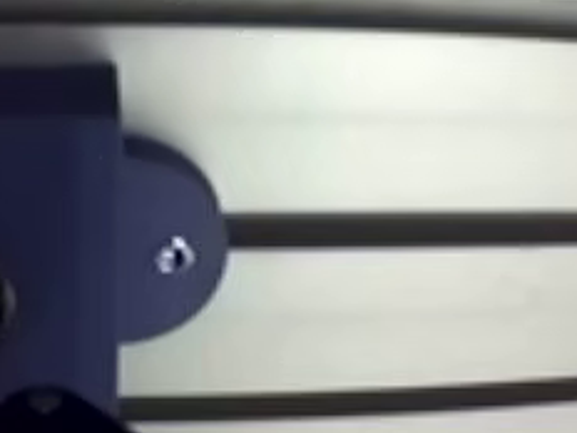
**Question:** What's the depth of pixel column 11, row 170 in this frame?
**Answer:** 16.1 centimeters.

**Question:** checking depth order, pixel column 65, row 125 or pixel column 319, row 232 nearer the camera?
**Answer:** Pixel column 65, row 125.

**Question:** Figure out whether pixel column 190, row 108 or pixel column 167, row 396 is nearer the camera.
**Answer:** Pixel column 190, row 108.

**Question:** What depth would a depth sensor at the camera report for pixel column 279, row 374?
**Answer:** 22.5 centimeters.

